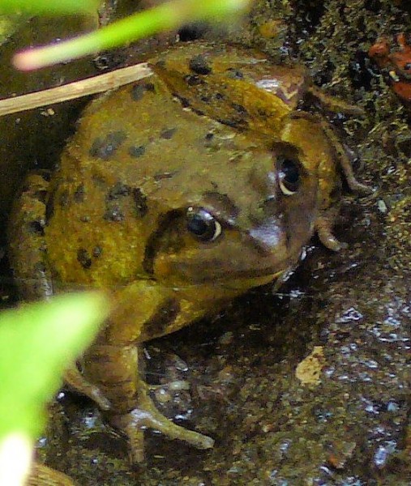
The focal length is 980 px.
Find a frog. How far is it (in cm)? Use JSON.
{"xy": [180, 211], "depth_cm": 13.3}
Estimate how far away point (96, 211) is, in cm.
14.3
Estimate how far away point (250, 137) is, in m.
0.14
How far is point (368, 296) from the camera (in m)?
0.14
